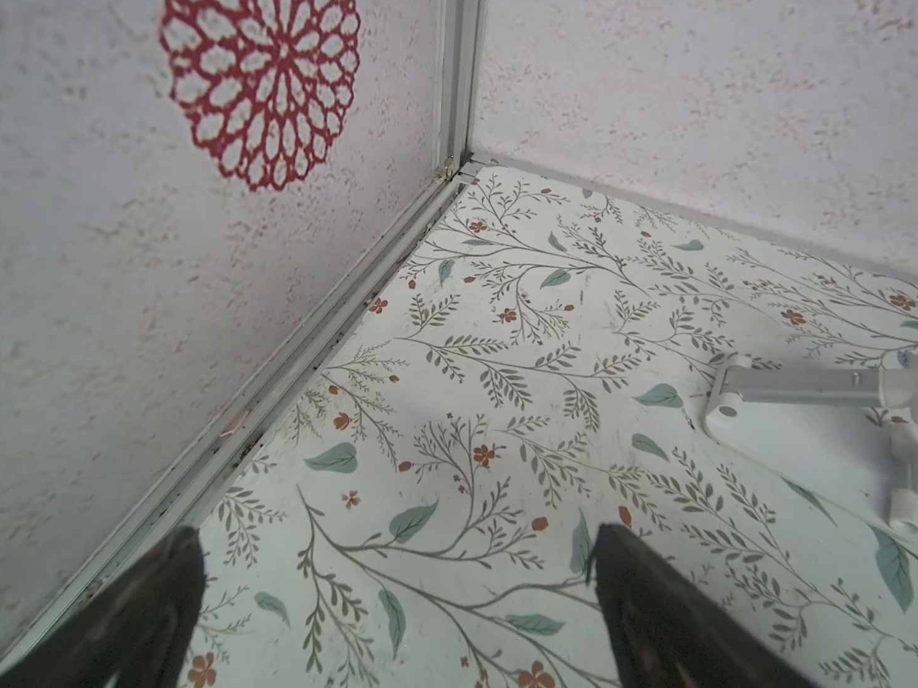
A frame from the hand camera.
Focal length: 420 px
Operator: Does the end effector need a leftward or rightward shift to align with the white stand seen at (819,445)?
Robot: right
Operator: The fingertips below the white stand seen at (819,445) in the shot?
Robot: yes
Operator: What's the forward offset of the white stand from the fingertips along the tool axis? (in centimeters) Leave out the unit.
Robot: 12.8
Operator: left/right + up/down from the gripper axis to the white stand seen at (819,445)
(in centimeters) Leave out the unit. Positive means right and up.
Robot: [25.6, -9.5]
